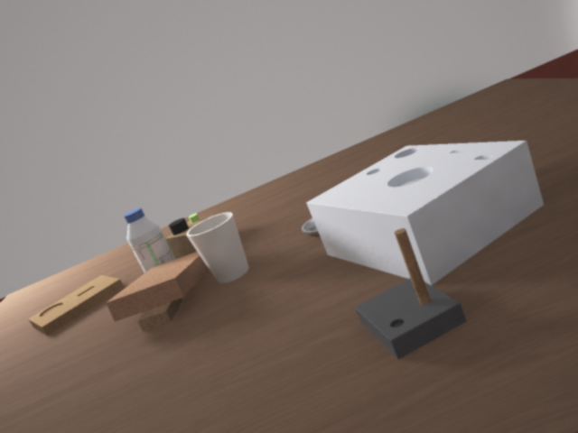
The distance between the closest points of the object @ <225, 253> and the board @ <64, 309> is 8.7 in.
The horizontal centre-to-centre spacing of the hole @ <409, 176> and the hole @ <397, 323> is 7.9 in.
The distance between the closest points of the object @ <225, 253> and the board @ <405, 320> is 10.4 in.
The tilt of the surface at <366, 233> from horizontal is 90°.
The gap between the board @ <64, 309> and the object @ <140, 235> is 2.1 in.
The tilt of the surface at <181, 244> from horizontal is 90°.
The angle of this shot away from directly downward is 74°.
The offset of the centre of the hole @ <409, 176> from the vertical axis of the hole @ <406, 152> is 4.1 in.
